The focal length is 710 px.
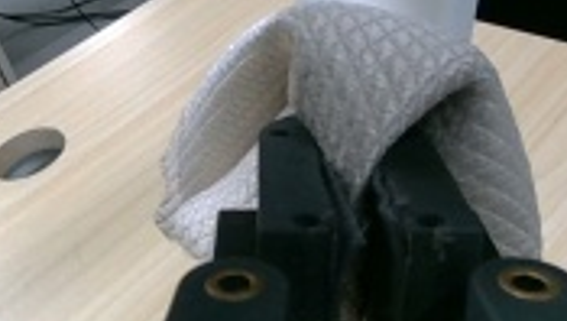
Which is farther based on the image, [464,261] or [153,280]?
[153,280]

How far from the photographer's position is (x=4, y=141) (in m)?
0.460

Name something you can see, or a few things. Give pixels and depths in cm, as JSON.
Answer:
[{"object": "quilted off-white cloth", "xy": [358, 102], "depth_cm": 9.8}]

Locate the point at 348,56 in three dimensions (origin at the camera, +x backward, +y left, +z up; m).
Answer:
(-0.100, -0.009, 0.015)

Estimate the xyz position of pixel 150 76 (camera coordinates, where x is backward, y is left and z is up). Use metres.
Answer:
(-0.487, 0.092, 0.059)

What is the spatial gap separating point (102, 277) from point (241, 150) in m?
0.247

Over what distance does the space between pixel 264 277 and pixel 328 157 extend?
0.100 ft

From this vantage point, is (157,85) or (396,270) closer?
(396,270)

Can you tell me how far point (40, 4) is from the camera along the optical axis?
207.7 cm

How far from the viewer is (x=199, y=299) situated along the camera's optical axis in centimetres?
6.8

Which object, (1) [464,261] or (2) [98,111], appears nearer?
(1) [464,261]

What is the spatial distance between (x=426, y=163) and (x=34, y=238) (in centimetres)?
32.9

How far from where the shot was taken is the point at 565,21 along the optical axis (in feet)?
3.901

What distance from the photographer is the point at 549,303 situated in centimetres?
6.6

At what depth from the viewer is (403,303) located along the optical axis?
0.078 meters

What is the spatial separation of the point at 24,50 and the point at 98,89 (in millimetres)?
1570

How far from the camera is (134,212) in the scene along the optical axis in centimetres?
38.3

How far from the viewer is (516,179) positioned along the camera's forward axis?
0.360 ft
